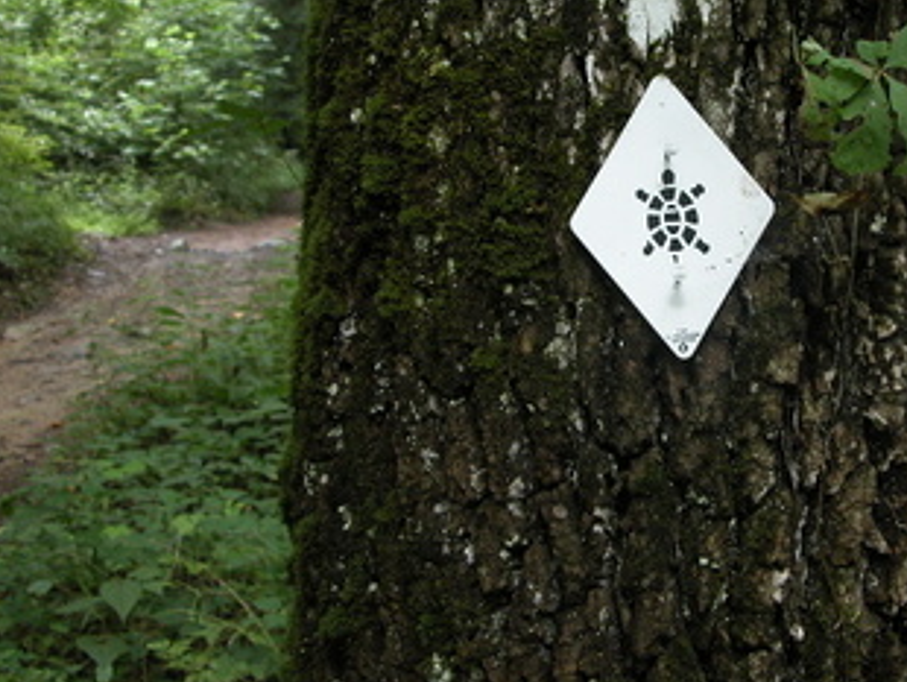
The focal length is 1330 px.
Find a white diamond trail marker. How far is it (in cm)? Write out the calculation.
Location: (671, 218)
Opposite edges: (659, 77), (686, 358)
Size in the image = sqrt((686 - 659)^2 + (358 - 77)^2) = 282 px
True size: about 14.3 cm
Distance from the camera = focal length * true size / size in the image = 1330 * 14.3 / 282 = 67.4 cm
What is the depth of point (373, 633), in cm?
69.0
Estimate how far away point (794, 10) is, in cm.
68.3
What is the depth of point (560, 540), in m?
0.672
